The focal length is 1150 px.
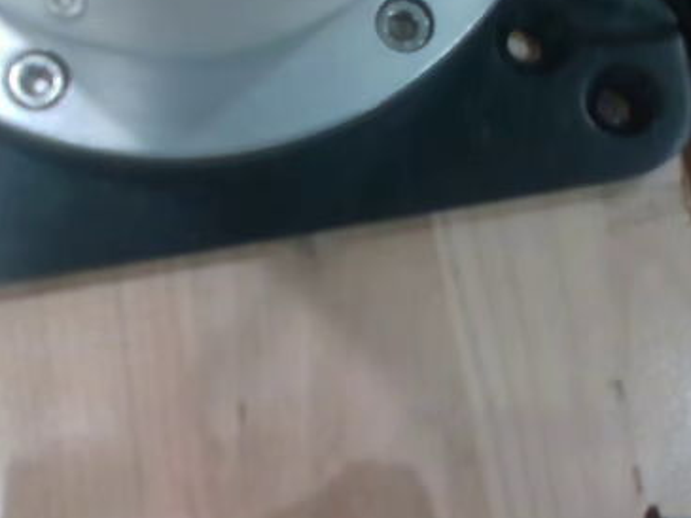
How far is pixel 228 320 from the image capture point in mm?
181

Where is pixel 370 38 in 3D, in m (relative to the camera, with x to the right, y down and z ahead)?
(0.003, -0.028, 0.147)

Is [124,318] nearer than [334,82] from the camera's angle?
No

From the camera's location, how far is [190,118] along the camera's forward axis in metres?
0.158

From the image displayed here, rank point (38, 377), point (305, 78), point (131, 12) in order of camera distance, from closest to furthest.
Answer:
point (131, 12)
point (305, 78)
point (38, 377)

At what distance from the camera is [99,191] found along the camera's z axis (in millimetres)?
165

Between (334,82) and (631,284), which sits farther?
(631,284)

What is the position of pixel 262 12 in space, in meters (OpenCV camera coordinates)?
(-0.009, -0.026, 0.121)

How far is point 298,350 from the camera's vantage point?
182 millimetres

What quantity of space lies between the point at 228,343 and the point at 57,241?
0.030 meters

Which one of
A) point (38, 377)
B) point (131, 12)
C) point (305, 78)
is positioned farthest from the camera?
point (38, 377)

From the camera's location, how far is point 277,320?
0.182 meters

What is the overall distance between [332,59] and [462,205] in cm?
4.4

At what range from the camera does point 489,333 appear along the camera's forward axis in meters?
0.185

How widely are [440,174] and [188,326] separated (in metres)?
0.046

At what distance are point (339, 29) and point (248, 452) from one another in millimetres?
73

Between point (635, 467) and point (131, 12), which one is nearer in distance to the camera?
point (131, 12)

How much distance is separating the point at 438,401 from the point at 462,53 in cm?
5.5

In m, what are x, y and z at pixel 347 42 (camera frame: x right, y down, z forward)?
(0.000, -0.027, 0.143)

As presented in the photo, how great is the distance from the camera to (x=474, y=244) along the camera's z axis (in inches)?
7.33

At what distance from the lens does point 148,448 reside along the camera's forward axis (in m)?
0.178

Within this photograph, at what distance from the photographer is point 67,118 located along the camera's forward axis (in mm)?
162
